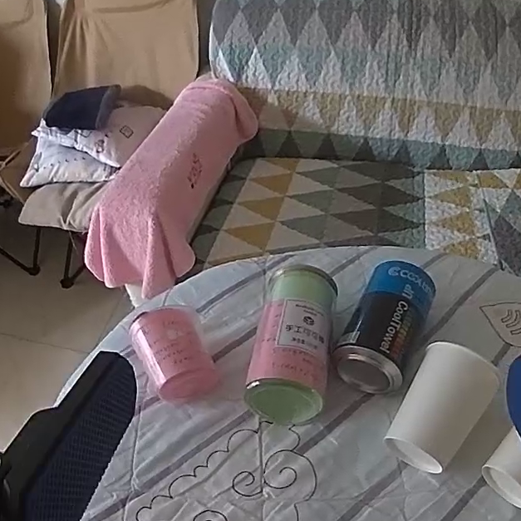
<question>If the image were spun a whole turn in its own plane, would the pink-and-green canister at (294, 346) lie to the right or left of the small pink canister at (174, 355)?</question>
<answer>Right.</answer>
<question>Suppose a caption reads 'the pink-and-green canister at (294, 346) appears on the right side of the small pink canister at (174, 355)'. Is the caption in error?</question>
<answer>No.</answer>
